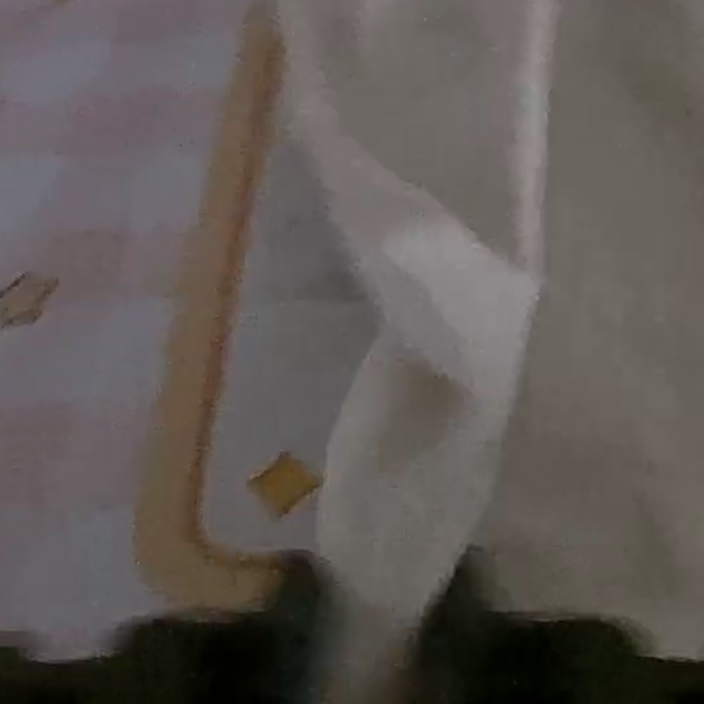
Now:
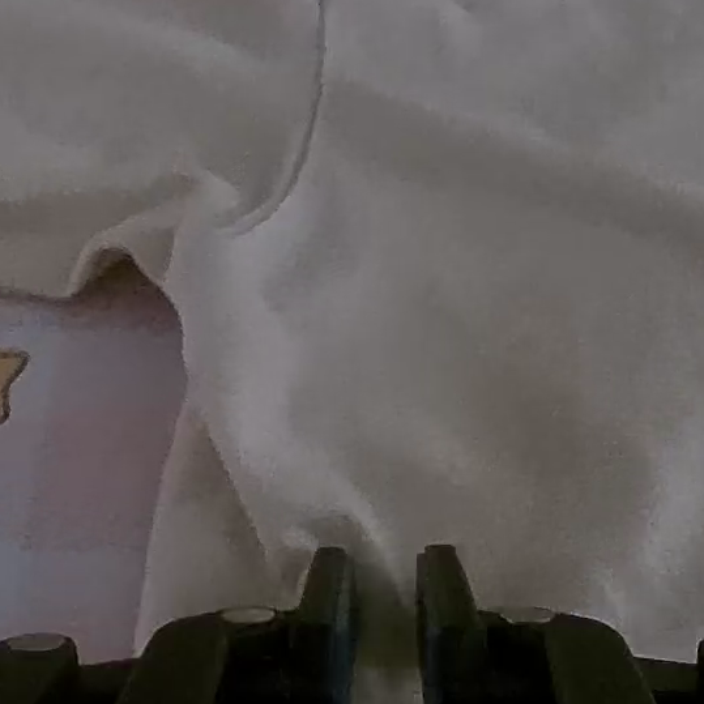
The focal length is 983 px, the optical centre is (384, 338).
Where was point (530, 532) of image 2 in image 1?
[403, 19]
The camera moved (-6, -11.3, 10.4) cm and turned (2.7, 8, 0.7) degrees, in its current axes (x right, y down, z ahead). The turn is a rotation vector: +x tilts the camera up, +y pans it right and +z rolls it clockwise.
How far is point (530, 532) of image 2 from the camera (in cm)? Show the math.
Same point in image 1: (403, 19)
Lens distortion: too large to triangulate
Depth by eye ≈ 17.1 cm
